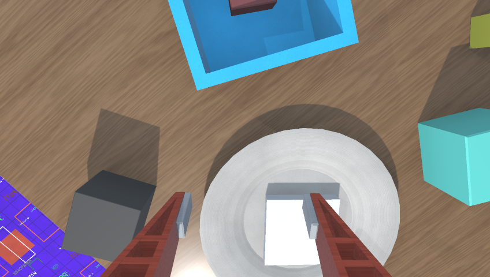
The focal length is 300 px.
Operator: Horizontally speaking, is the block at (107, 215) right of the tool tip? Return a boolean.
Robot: false
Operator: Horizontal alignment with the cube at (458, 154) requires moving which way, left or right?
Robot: right
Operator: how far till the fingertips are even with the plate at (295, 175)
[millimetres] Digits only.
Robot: 112
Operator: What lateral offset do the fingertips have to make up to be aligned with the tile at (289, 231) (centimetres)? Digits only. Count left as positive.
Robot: -3.5
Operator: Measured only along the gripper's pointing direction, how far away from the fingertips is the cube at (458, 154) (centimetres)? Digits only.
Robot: 8.7
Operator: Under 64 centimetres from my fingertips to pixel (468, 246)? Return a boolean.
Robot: true
